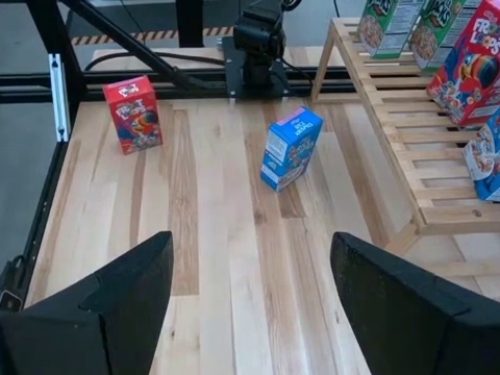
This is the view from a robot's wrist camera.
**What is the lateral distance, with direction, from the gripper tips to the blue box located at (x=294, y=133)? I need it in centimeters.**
9.2 cm right.

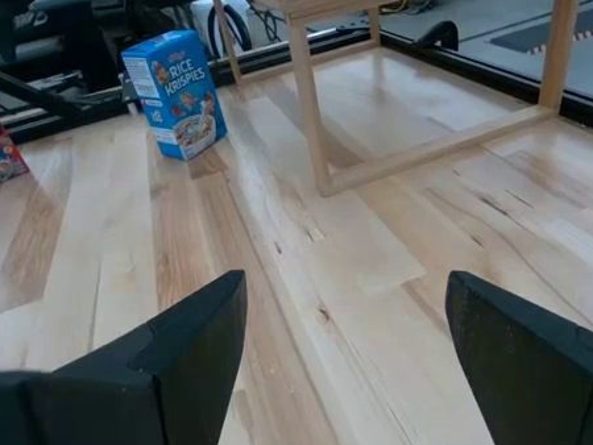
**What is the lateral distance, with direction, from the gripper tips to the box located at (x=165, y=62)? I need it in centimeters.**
15.7 cm left.

